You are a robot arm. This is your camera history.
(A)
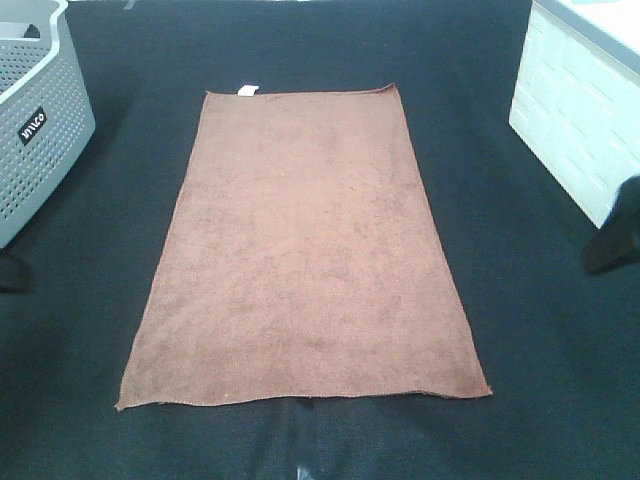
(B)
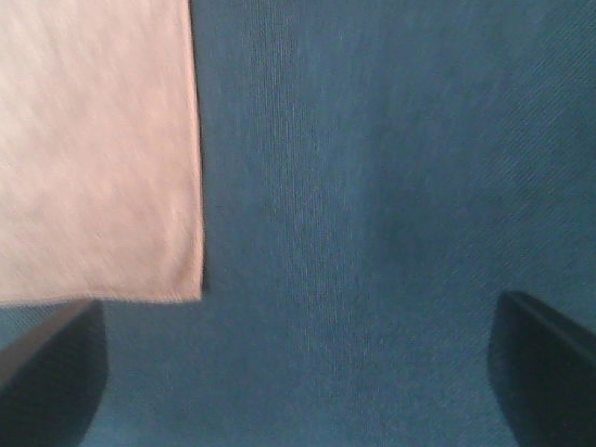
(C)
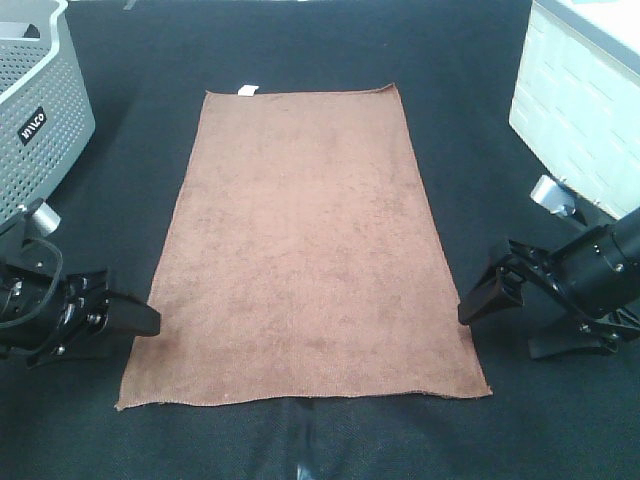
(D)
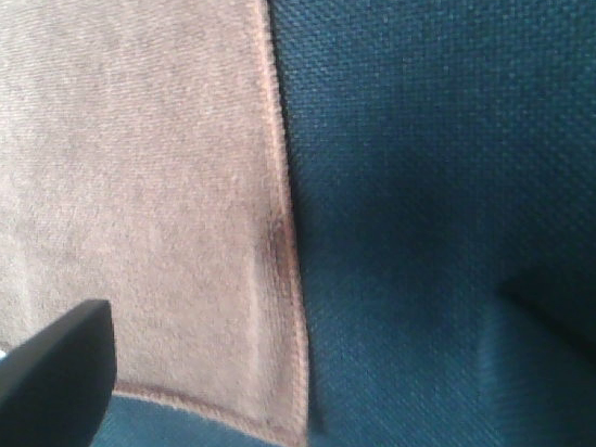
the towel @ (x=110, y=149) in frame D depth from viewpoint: 173 mm
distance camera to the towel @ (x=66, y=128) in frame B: 302 mm
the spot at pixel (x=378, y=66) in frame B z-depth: 268 mm
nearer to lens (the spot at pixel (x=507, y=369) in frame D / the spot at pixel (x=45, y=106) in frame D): the spot at pixel (x=507, y=369) in frame D
